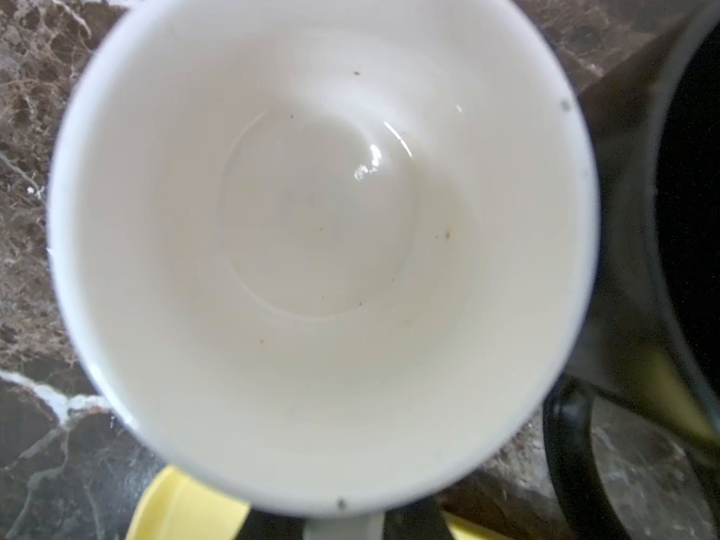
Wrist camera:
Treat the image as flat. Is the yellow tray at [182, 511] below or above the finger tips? below
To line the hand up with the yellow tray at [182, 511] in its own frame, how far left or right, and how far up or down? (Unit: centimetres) left by 5.9 centimetres, then down by 6.5 centimetres
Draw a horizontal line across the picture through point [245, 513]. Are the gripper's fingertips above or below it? above
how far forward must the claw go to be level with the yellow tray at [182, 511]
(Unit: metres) roughly 0.012 metres
